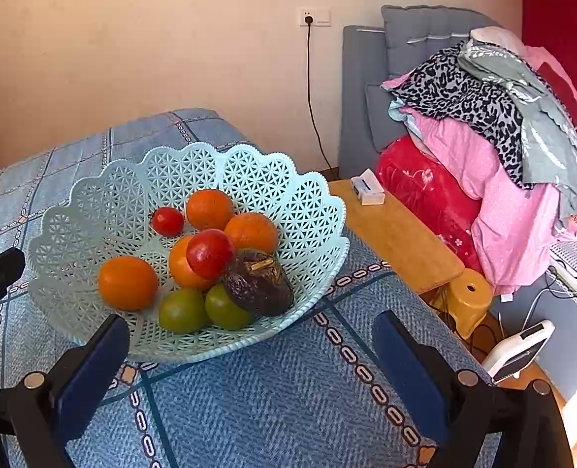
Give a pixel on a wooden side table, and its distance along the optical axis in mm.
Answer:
(397, 234), 960 mm

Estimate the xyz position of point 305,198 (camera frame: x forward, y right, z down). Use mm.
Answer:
(234, 14, -28)

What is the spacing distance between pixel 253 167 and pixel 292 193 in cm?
4.9

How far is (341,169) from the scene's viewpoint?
1.68 meters

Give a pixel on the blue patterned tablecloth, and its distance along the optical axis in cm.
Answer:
[269,411], 14.0 cm

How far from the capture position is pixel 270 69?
1.20 m

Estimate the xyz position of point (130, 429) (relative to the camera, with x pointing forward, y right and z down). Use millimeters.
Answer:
(124, -83, 110)

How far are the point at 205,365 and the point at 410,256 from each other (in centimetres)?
84.4

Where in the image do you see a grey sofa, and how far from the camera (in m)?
(372, 77), 1.306 m

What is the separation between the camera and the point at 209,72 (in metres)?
1.09

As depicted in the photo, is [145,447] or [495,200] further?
[495,200]

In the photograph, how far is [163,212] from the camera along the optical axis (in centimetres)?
23.4

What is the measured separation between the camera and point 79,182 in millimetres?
203

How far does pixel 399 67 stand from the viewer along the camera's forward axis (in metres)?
1.24

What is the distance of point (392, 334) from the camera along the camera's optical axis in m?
0.09

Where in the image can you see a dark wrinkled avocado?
(260,282)

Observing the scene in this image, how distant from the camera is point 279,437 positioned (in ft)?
0.42

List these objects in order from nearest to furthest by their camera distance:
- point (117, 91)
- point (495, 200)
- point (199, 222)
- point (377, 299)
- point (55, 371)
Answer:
point (55, 371) < point (377, 299) < point (199, 222) < point (495, 200) < point (117, 91)

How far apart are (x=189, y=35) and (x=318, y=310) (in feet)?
3.90

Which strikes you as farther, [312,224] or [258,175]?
[258,175]

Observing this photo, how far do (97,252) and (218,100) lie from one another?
1149 millimetres

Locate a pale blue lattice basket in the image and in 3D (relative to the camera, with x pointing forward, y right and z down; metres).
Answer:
[91, 219], at (0.209, -0.159, -0.011)

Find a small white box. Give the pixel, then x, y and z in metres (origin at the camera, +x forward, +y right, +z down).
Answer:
[369, 192], at (1.052, 0.294, -0.145)
